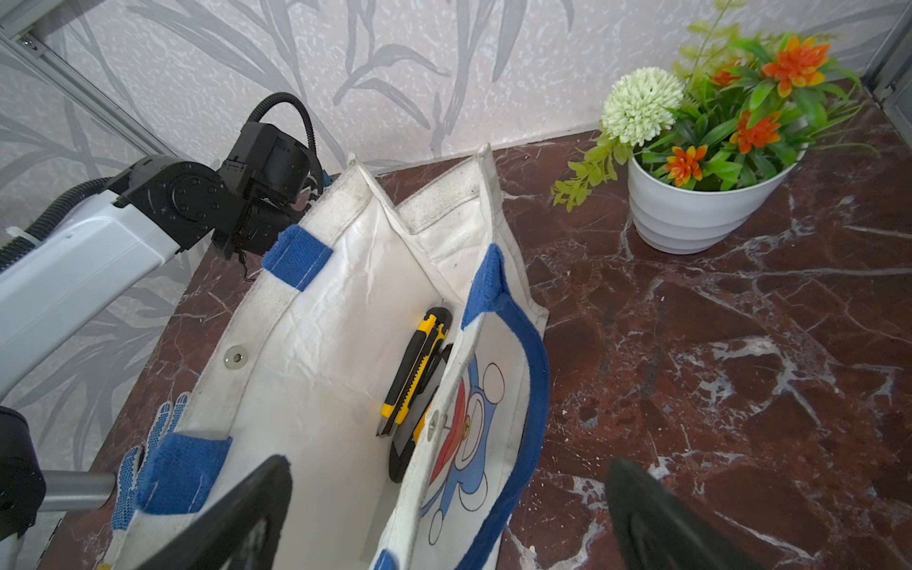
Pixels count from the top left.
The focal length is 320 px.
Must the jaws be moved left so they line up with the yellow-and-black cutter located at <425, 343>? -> yep
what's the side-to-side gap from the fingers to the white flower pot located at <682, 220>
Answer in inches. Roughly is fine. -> 9 right
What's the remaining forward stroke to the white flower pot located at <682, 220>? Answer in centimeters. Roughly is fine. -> 24
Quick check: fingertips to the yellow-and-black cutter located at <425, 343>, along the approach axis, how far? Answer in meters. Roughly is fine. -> 0.26
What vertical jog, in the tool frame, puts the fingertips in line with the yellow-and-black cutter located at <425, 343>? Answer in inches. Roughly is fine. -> 6 down
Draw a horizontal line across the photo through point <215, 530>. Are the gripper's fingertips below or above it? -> above
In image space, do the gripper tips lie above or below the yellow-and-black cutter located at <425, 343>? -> below
